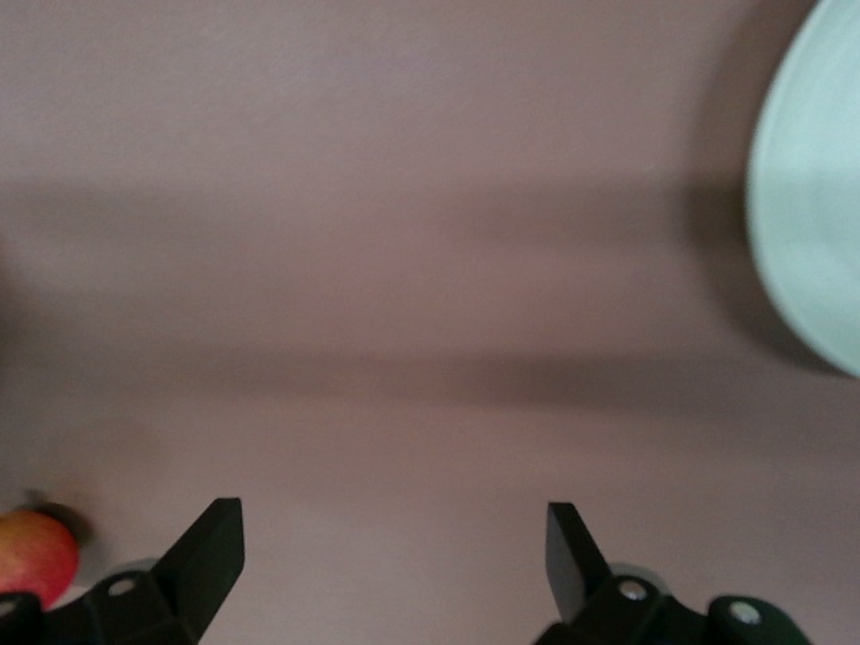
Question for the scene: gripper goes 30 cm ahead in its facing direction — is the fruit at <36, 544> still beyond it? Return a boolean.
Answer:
false
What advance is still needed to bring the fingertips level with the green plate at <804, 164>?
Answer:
approximately 7.8 cm
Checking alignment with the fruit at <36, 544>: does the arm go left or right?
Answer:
left
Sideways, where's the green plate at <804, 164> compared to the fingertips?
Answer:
right by 17.7 cm
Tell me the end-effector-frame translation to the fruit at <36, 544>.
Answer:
left by 25.3 cm; down by 10.8 cm; forward by 17.2 cm
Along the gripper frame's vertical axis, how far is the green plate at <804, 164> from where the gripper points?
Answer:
up by 12.3 cm
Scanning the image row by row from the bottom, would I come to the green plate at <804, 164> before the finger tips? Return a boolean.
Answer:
false
